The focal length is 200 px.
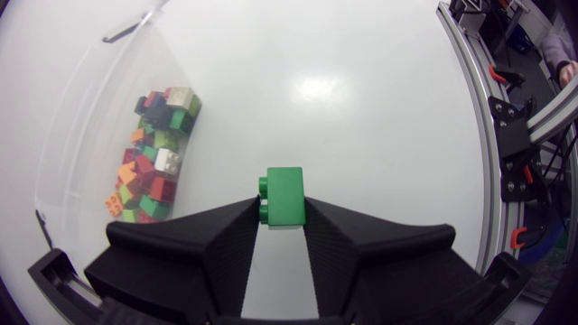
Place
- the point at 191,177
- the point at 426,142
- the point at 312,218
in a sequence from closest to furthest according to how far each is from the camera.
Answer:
the point at 312,218, the point at 426,142, the point at 191,177

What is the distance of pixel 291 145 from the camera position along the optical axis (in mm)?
259

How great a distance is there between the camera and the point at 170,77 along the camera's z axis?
0.734ft

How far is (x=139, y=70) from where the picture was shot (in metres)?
0.167

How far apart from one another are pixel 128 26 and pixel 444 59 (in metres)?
0.509

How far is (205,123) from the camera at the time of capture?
0.976ft

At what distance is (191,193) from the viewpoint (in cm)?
26.3

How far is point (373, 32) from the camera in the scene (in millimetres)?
302

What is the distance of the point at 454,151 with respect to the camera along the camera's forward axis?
21.0 centimetres

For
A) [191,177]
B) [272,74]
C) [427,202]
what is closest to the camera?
[427,202]

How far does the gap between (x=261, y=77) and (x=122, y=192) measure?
0.829 feet

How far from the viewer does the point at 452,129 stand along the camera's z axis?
0.721ft

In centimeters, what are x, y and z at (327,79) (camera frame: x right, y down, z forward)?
(6.8, -9.8, 28.3)

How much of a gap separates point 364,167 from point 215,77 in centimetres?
27.6

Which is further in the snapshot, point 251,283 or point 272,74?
point 272,74

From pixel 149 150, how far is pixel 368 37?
378 millimetres

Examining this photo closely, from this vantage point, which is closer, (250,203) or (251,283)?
(250,203)

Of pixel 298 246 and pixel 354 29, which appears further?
pixel 354 29

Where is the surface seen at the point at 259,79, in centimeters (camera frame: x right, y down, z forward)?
(-3.3, -10.5, 30.6)

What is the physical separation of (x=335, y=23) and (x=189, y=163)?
351 millimetres

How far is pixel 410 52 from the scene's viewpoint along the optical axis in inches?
10.80

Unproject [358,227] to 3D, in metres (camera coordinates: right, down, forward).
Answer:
(0.023, 0.023, 0.054)

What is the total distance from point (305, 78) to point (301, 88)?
0.83 inches
